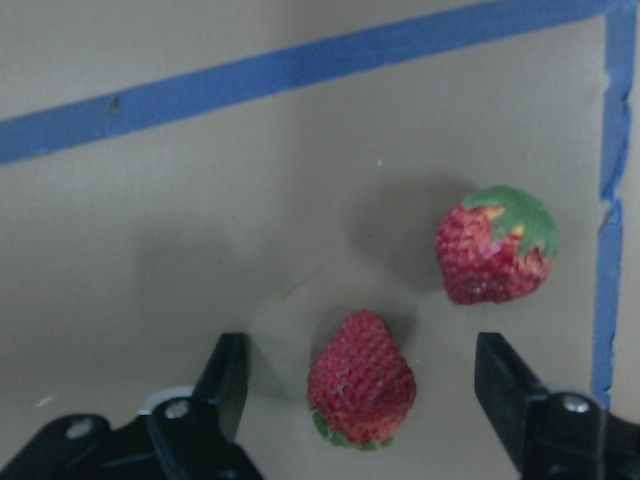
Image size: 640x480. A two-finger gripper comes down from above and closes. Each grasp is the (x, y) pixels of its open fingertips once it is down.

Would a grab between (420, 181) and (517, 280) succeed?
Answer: Yes

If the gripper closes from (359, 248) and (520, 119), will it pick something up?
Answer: No

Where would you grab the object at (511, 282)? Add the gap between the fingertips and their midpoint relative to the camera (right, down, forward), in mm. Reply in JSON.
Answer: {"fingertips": [[406, 304], [543, 162]], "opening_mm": 57, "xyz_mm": [43, -1, 139]}

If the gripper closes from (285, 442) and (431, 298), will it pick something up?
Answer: Yes

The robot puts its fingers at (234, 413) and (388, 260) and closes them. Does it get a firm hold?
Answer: No

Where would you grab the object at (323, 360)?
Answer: [[268, 380], [434, 360]]

